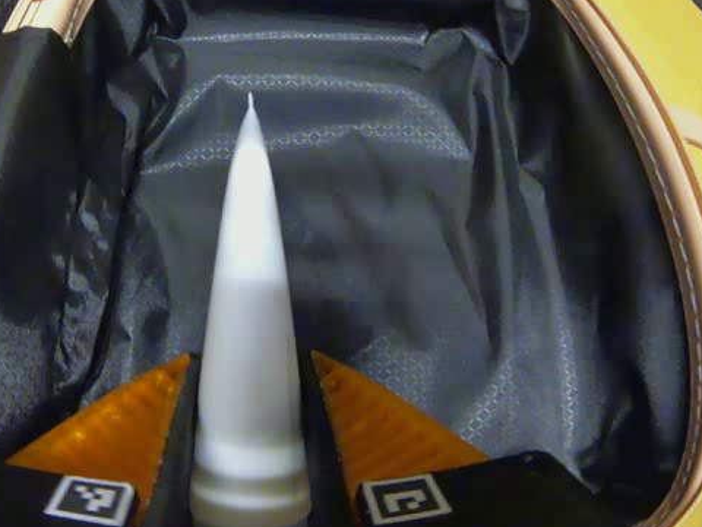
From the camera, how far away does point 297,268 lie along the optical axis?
0.534 feet

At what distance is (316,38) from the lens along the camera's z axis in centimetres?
18.5

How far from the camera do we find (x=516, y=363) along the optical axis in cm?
16.7

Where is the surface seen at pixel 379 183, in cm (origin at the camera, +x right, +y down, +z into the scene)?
(1.1, -3.5, 17.8)

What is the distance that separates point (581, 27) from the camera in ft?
0.512

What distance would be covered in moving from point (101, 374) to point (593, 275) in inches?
7.15

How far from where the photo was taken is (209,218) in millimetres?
159

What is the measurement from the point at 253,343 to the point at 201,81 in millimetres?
122

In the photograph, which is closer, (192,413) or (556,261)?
(192,413)

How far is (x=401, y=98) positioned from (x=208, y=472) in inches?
6.80

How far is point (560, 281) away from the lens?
176 millimetres

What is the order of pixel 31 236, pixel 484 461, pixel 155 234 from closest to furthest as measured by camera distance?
pixel 484 461 → pixel 31 236 → pixel 155 234

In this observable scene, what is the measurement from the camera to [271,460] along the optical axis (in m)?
0.105

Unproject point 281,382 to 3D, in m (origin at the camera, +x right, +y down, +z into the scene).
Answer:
(-0.018, 0.038, 0.124)

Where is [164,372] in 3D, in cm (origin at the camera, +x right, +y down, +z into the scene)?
(-5.2, 3.8, 12.5)

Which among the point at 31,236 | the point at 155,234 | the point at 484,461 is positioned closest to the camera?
the point at 484,461

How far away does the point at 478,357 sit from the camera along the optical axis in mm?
166

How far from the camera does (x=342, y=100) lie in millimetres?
181

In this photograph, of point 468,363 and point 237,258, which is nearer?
point 237,258

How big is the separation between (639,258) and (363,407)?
11.2 cm

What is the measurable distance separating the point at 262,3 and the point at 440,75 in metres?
0.091

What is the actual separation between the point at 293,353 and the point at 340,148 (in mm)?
93

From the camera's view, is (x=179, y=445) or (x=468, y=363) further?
(x=468, y=363)
